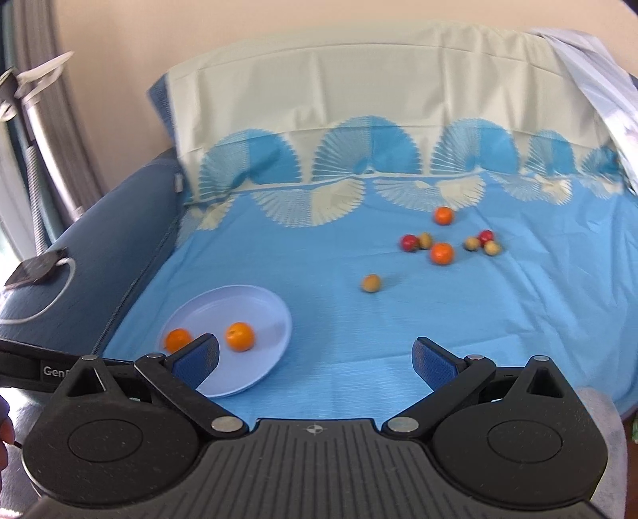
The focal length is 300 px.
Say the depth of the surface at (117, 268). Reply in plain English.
That's 443 millimeters.
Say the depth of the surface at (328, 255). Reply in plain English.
That's 515 millimeters.
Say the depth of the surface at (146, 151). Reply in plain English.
That's 862 millimeters.
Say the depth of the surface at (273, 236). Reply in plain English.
That's 576 millimeters.
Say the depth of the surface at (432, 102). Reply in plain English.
That's 613 millimeters.
